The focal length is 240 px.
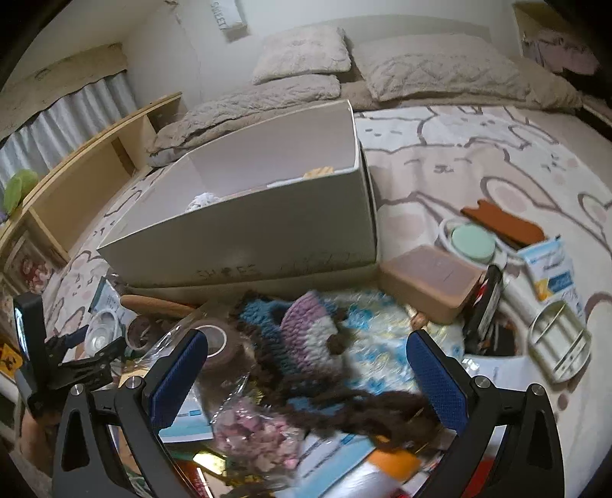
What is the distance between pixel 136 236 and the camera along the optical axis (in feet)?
0.56

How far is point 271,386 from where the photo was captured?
118 millimetres

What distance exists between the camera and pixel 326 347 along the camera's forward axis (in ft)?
0.39

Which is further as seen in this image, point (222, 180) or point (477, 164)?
point (222, 180)

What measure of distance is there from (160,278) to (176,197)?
0.20m

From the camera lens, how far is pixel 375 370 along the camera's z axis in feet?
0.40

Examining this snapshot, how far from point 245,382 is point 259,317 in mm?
46

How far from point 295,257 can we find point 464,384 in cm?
13.1

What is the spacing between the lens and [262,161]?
1.221 feet

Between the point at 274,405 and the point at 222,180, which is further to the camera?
the point at 222,180

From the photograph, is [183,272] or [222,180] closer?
[183,272]

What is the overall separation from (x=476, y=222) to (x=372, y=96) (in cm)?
61.7

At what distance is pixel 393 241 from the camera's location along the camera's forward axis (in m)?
0.24

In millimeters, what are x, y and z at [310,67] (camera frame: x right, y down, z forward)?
(9, -735, 659)

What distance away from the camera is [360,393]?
4.30 inches

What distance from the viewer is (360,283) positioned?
167 millimetres

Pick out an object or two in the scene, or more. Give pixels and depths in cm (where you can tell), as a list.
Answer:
- clear dish (101, 330)
- white cardboard box (249, 230): 15.3 cm
- mint round lid (472, 238): 19.8 cm
- tan lidded box (432, 280): 14.1 cm
- brown tape roll (218, 341): 14.5 cm

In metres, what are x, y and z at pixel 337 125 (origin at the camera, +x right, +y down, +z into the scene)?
(0.044, -0.209, 0.314)
